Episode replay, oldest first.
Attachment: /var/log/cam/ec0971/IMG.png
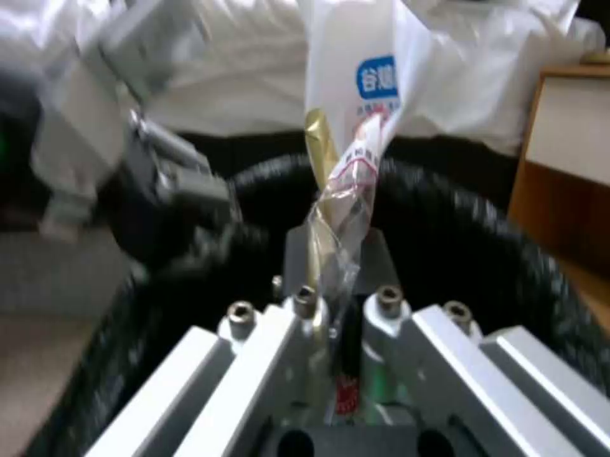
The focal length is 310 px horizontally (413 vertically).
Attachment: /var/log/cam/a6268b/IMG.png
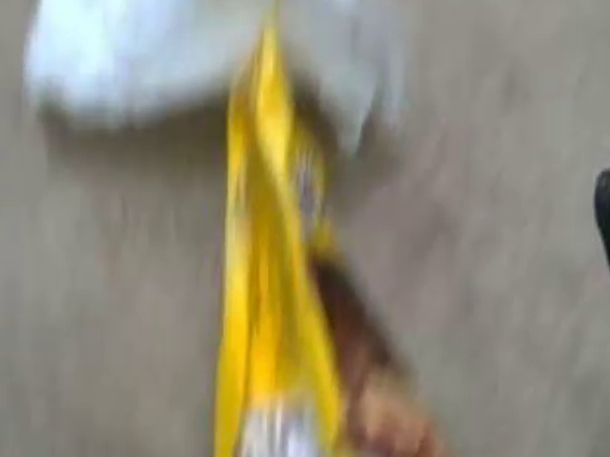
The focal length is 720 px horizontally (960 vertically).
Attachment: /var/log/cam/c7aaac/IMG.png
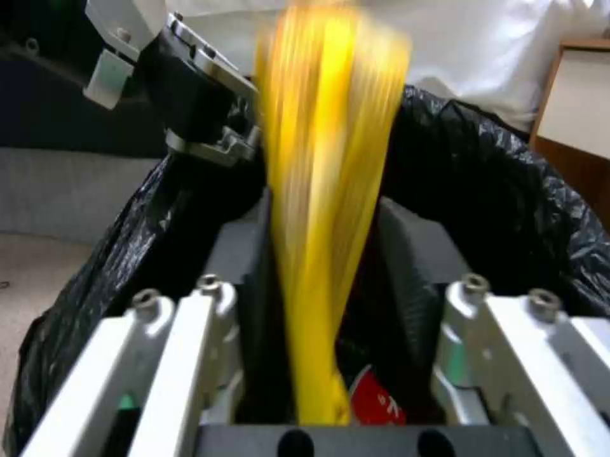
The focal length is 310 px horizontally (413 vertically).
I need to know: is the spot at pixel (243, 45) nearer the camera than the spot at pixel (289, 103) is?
no
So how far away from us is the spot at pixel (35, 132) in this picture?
20.8 in
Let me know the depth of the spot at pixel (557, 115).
26.0 in
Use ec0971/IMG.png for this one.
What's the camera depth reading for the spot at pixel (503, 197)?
31.3 in
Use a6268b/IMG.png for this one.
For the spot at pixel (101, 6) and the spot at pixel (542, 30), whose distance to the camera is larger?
the spot at pixel (542, 30)
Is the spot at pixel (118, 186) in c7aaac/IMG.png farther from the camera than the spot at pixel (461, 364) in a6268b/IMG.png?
yes
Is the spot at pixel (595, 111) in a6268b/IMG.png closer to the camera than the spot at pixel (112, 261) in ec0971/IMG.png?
yes
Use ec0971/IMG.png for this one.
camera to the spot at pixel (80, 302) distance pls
23.9 in
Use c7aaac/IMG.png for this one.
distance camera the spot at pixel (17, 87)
19.4 in
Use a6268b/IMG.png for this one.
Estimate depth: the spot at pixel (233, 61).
8.0 in
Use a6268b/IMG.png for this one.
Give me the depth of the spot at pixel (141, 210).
7.7 in
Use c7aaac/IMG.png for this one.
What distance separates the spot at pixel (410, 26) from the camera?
22.7 in
